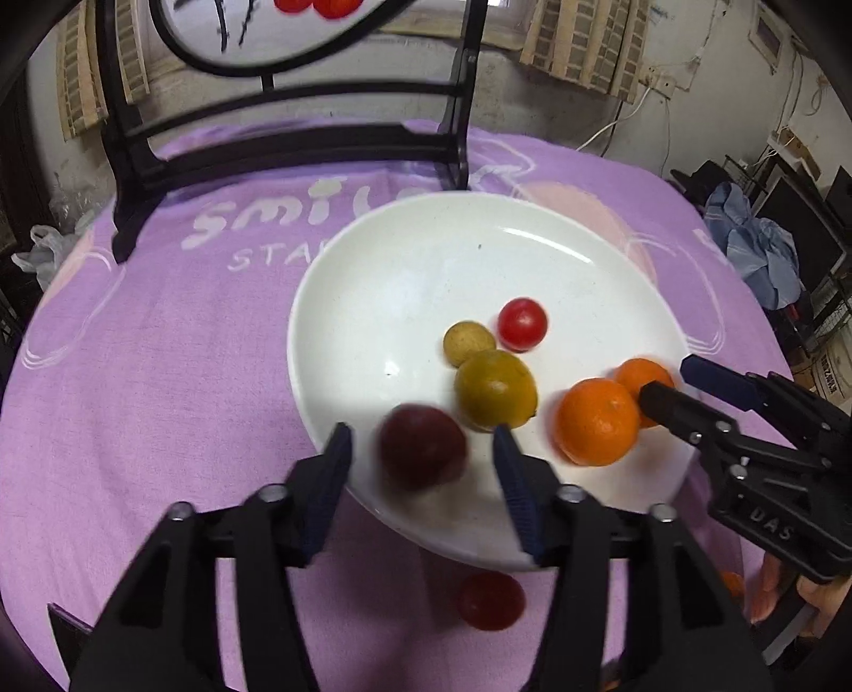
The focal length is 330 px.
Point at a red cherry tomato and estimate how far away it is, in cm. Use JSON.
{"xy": [522, 323], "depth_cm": 17.5}
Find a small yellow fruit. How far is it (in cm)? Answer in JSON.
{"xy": [469, 342], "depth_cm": 16.4}
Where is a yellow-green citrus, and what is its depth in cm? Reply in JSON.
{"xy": [494, 388], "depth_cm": 13.8}
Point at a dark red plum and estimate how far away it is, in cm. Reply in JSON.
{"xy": [423, 447], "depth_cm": 11.6}
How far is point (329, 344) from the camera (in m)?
0.169
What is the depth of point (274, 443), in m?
0.151
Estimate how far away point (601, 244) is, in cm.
22.7
